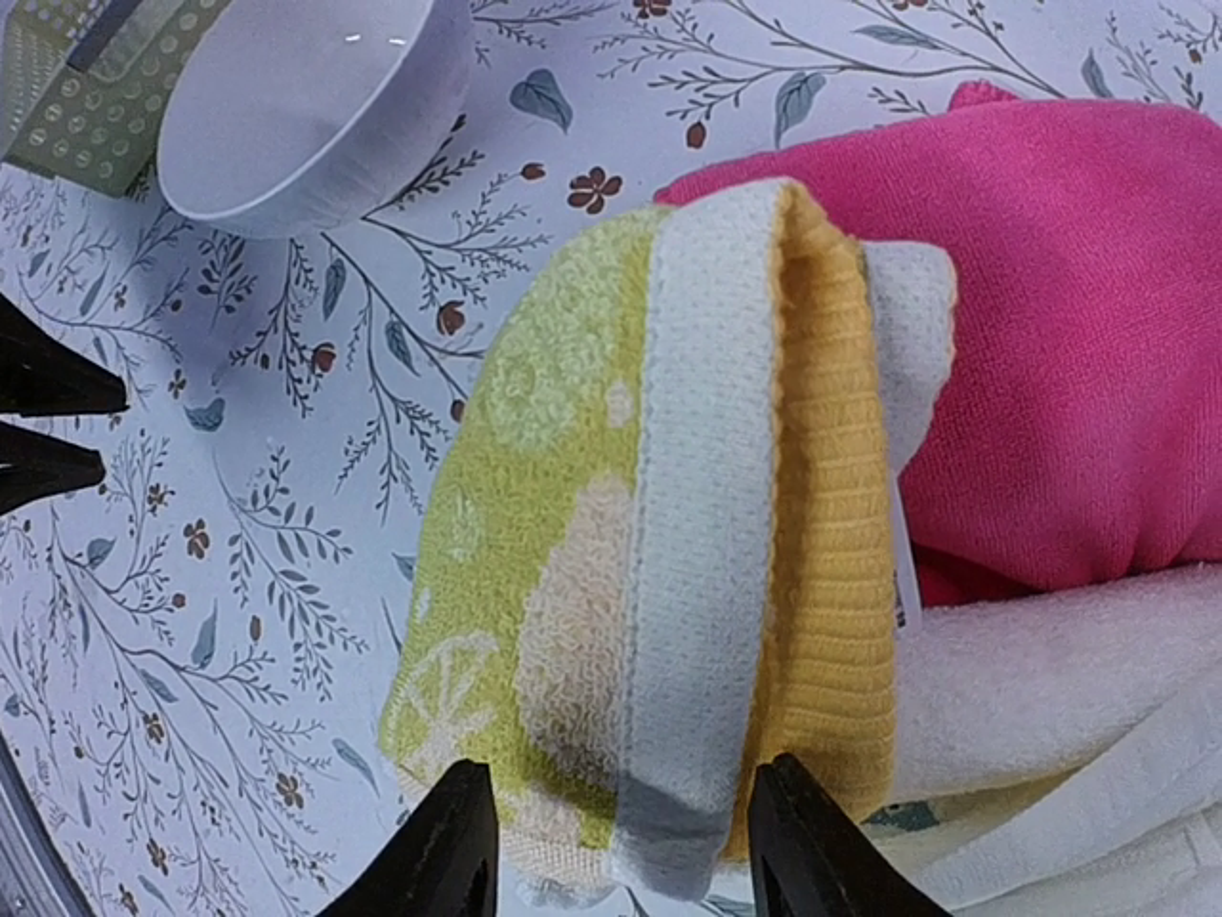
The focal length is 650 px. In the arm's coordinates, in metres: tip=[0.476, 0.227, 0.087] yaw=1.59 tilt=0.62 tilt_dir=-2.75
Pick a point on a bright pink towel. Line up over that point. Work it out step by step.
Bright pink towel: at (1066, 469)
Going straight down, the gripper lands at: (622, 788)
Gap right in the image ≈ 0.085 m
Gap up in the image ≈ 0.049 m
Image right, in the arm's axes = (cos(yaw), sin(yaw)) = (cos(1.59), sin(1.59)) = (-0.019, 1.000)
Image up, in the arm's axes = (-sin(yaw), cos(yaw)) = (-1.000, -0.019)
Move = gap right × image right + gap up × image up = 0.085 × (-0.019, 1.000) + 0.049 × (-1.000, -0.019) = (-0.051, 0.084) m
Target = tip + move = (0.476, 0.227) + (-0.051, 0.084) = (0.425, 0.311) m
Distance to move = √((-0.051)² + 0.084²) = 0.098 m
Lined up already (within 0.02 m)? 0.098 ≥ 0.02, so no
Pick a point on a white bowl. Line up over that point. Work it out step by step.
White bowl: at (312, 106)
Going straight down, the gripper lands at: (622, 788)
Gap right in the image ≈ -0.127 m
Gap up in the image ≈ 0.198 m
Image right, in the arm's axes = (cos(yaw), sin(yaw)) = (cos(1.59), sin(1.59)) = (-0.019, 1.000)
Image up, in the arm's axes = (-sin(yaw), cos(yaw)) = (-1.000, -0.019)
Move = gap right × image right + gap up × image up = -0.127 × (-0.019, 1.000) + 0.198 × (-1.000, -0.019) = (-0.196, -0.131) m
Target = tip + move = (0.476, 0.227) + (-0.196, -0.131) = (0.280, 0.096) m
Distance to move = √((-0.196)² + (-0.131)²) = 0.236 m
Lined up already (within 0.02 m)? 0.236 ≥ 0.02, so no
